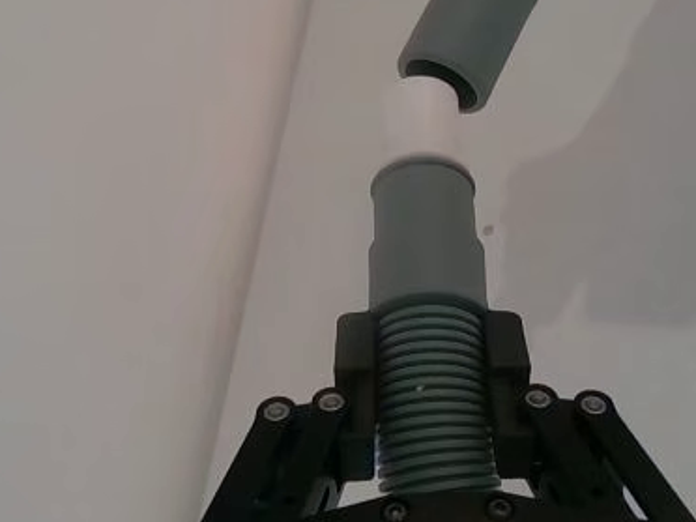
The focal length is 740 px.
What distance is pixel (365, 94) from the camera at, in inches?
around 17.1 in

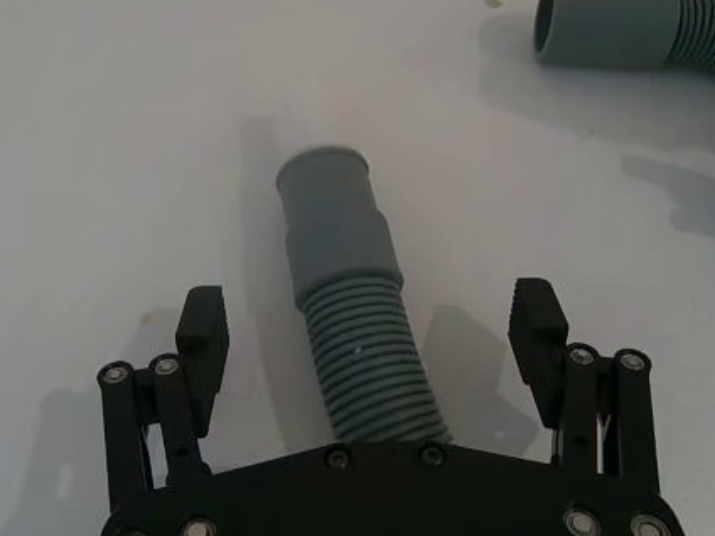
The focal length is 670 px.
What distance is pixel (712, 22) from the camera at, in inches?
around 8.2 in

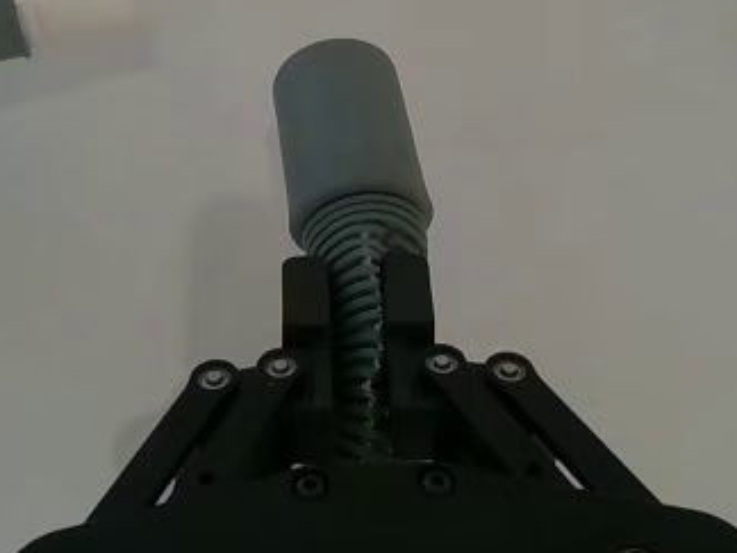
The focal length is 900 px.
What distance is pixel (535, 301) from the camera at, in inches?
around 8.6 in

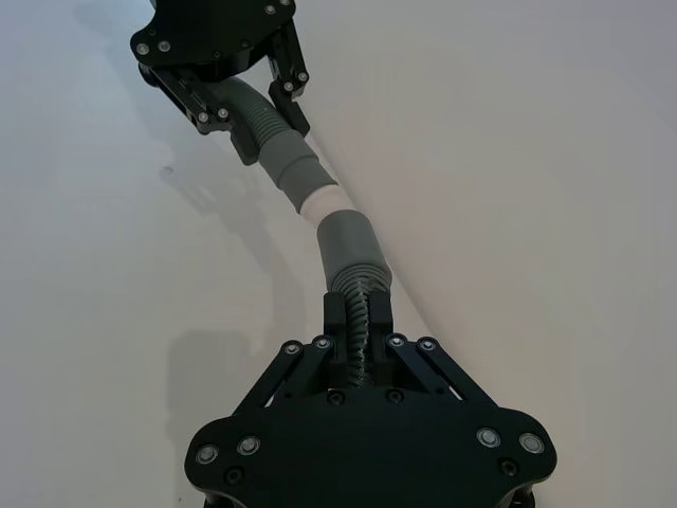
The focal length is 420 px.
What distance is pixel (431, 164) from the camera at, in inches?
around 16.7 in

